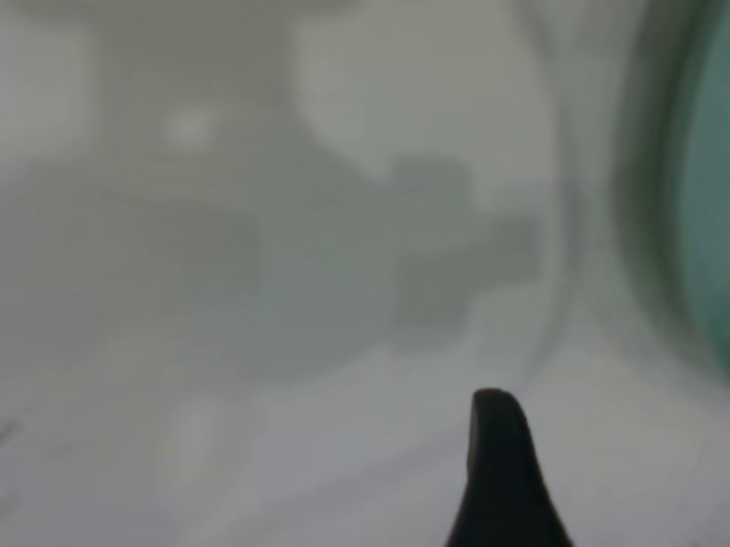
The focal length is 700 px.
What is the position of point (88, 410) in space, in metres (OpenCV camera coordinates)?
(-0.079, 0.036, 0.196)

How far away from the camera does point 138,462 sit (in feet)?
0.667

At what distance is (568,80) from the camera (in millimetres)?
205

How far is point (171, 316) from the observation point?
0.638 feet

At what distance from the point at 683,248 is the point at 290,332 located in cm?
12.9

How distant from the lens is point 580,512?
252 millimetres

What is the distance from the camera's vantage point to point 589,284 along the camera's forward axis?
0.226 m

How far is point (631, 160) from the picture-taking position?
21.6 cm

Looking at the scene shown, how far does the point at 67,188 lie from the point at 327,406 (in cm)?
9.6

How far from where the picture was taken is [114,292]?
0.620ft

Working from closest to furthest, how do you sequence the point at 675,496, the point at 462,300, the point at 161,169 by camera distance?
the point at 161,169
the point at 462,300
the point at 675,496

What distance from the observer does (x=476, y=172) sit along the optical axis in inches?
8.10

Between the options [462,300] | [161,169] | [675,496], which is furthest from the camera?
[675,496]

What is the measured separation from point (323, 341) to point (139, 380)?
53 mm

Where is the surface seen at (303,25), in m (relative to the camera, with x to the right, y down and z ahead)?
(-0.018, -0.067, 0.183)

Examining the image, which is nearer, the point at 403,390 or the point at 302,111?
the point at 302,111

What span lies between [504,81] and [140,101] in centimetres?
9.9

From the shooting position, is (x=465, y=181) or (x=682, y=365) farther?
(x=682, y=365)

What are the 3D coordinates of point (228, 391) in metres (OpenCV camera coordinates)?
(-0.042, 0.032, 0.205)

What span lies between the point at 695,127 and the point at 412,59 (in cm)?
9.1

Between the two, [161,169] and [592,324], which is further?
[592,324]

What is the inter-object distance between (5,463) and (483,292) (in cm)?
14.5

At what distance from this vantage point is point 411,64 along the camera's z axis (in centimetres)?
19.2
